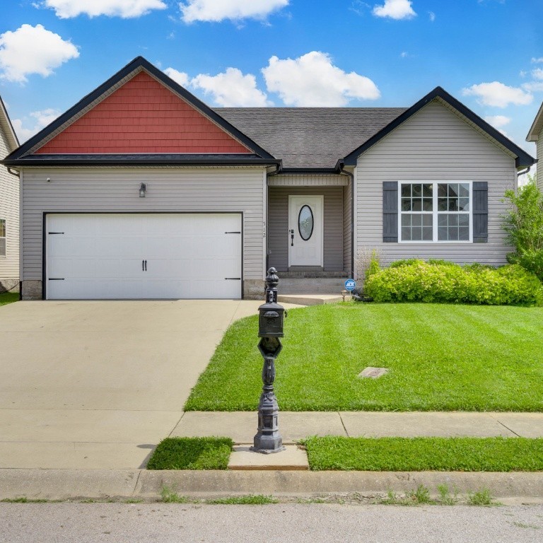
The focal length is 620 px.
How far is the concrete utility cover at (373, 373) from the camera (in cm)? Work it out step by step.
Endpoints: (360, 372), (386, 373)
Physical size ≈ 33.0 cm
Apparent size = √((386 − 360)² + (373 − 372)²) = 26 px
Distance from the camera = focal length × physical size ÷ apparent size = 620 × 33.0 ÷ 26 = 786.9 cm
